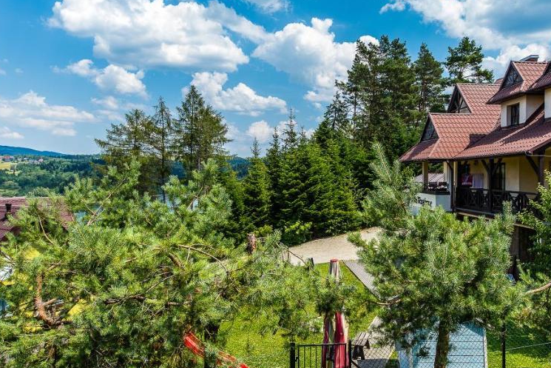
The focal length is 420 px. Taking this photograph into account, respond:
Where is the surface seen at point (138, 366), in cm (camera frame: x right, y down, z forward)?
(-138, 187, 445)

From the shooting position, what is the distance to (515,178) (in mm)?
15394

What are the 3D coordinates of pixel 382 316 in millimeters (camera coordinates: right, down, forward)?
(1274, 1564, 4896)

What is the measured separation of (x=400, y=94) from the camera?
38.7 metres

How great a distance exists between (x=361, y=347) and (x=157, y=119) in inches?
1160

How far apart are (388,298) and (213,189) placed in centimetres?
246

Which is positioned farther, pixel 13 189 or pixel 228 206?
pixel 13 189

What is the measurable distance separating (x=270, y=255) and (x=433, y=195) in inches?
656

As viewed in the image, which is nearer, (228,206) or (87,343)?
(87,343)

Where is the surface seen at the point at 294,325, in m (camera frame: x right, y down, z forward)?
(0.24, 1.64, 4.89)

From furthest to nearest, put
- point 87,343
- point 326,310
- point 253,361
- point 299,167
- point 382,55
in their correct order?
point 382,55, point 299,167, point 253,361, point 326,310, point 87,343

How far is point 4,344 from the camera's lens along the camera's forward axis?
13.4ft

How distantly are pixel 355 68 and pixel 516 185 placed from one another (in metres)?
28.7

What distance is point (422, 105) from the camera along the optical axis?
4083 centimetres

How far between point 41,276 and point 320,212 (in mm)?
20143

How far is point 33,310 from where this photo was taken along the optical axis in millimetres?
4812

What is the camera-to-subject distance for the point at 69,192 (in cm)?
522

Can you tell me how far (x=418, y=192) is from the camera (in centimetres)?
512

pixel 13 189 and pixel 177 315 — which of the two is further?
pixel 13 189

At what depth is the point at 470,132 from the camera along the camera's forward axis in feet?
64.7

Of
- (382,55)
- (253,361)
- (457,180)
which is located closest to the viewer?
(253,361)

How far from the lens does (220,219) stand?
5021mm

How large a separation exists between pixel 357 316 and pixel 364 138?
1406 inches
